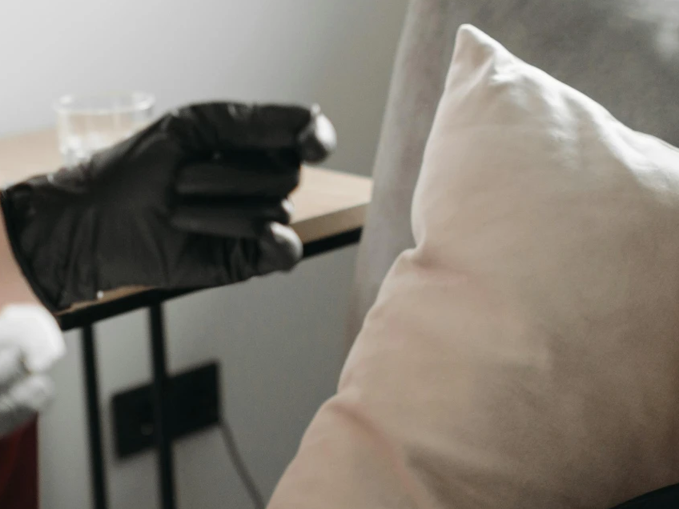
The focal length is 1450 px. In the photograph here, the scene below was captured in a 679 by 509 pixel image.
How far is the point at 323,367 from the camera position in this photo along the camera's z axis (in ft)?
7.86

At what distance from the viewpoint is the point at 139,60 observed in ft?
6.78

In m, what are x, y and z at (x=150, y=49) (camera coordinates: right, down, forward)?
(-0.27, -0.29, 2.07)

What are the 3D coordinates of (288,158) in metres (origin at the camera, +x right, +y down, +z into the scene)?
(-0.04, -0.07, 1.00)

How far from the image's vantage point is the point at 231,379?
226 centimetres

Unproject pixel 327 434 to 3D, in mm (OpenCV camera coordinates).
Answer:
(-10, 152, 1223)

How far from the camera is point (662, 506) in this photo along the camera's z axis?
3.51ft

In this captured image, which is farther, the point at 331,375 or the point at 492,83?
the point at 331,375

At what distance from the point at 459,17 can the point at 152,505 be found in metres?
1.08

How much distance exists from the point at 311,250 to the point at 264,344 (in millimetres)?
680

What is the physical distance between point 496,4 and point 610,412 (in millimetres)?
476

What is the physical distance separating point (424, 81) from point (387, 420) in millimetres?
408

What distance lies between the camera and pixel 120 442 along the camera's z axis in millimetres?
2144

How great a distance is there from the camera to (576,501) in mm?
1129

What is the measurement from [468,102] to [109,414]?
3.51ft

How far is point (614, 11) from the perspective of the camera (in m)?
1.33

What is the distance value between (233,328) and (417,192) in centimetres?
103

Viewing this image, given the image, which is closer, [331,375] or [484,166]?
[484,166]

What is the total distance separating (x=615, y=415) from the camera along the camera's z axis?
112cm

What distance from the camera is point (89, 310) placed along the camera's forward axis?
145 cm
